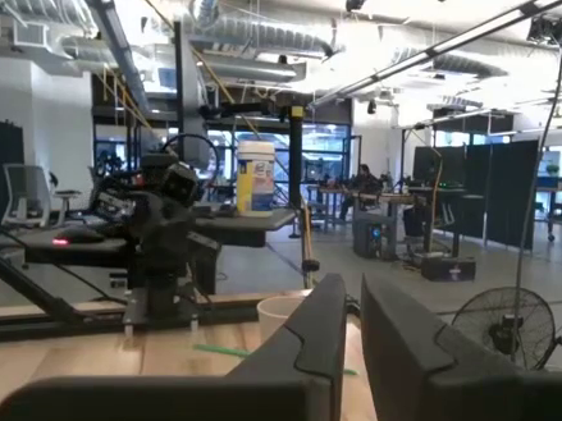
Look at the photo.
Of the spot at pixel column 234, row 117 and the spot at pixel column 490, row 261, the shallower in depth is the spot at pixel column 234, row 117.
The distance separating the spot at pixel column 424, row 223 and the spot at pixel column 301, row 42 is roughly 2.41 m.
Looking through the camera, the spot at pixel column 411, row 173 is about 4.85 m away.
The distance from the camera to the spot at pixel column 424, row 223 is 4.71 m.
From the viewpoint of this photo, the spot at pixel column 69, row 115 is 5.05 m away.
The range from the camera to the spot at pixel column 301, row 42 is 4.34 m.
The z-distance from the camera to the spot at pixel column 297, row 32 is 4.23 m.
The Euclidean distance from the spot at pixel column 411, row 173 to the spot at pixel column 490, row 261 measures 1.42 m.
